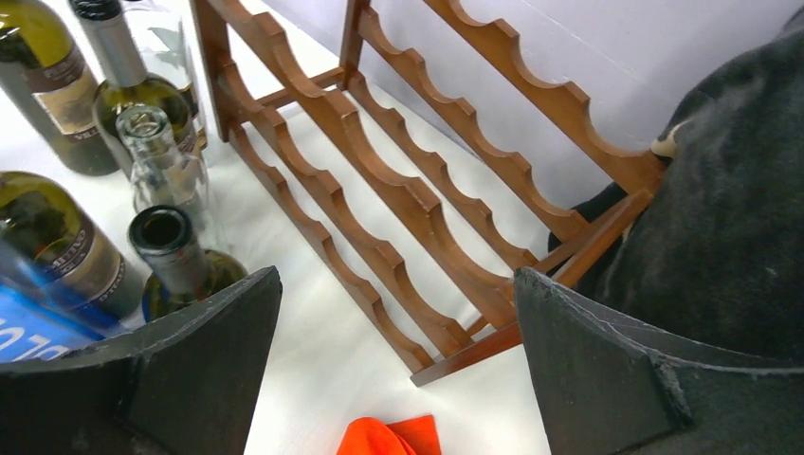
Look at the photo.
Is the dark open-mouthed bottle seen at [132, 87] currently positioned right of the claw? Answer yes or no.
=> No.
The orange cloth seen at [411, 435] doesn't move. Which way, right or left, does the green wine bottle seen at [48, 84] need to travel in the image to reach it?
=> right
Assuming the dark open-mouthed bottle seen at [132, 87] stays put, should the orange cloth seen at [411, 435] be carried down or up in the picture to reach it?
=> up
Starting at the orange cloth seen at [411, 435] in the picture, would you move down or up to reach the green wine bottle seen at [48, 84]?
=> up
